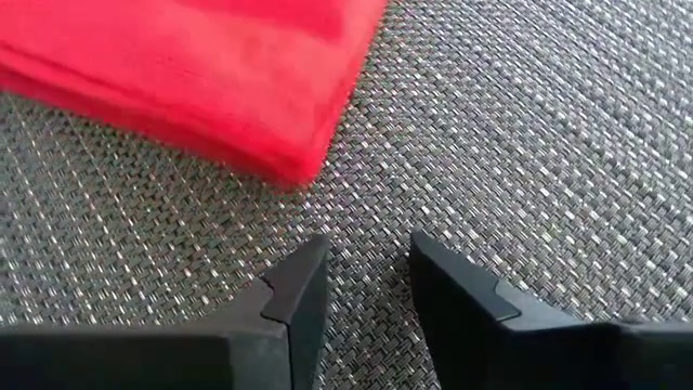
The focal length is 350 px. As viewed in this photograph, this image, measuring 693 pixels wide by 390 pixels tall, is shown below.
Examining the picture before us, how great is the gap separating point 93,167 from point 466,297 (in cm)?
12.4

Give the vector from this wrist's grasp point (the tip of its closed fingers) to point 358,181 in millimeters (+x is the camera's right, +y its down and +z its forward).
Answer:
(-6, -23, 8)

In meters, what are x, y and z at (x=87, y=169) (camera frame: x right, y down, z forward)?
(-0.088, -0.009, 0.119)

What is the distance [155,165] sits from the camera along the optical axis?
11.8 cm

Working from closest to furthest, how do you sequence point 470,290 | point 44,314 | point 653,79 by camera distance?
point 470,290 → point 44,314 → point 653,79

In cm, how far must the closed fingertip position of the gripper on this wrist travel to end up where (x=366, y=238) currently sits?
0.6

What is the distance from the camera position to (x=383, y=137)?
0.12m

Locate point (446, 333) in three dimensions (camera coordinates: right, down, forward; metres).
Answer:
(0.022, 0.030, 0.077)

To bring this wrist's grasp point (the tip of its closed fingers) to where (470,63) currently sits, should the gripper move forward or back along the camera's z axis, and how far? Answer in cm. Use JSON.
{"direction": "forward", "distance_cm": 2.3}

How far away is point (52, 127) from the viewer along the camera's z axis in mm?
127

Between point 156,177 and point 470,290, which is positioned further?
point 156,177

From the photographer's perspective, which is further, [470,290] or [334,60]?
[334,60]

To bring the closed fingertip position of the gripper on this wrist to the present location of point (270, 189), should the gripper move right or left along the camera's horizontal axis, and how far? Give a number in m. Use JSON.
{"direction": "left", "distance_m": 0.035}

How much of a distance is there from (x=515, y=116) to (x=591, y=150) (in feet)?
0.09

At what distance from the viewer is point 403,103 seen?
126 mm

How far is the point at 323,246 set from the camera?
3.74 inches

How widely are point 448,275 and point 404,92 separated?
76 millimetres

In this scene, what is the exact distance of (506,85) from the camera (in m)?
0.13

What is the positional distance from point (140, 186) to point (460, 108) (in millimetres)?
113

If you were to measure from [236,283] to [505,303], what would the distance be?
0.07 meters

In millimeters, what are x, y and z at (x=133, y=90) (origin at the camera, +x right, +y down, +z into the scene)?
(-66, -33, 110)

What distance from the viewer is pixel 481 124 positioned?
0.12 m

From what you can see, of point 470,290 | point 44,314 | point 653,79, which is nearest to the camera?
point 470,290

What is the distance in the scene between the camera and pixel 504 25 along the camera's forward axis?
138 mm

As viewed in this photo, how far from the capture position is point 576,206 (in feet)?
0.37

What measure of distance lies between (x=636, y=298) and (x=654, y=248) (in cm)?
1.8

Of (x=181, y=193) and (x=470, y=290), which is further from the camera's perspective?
(x=181, y=193)
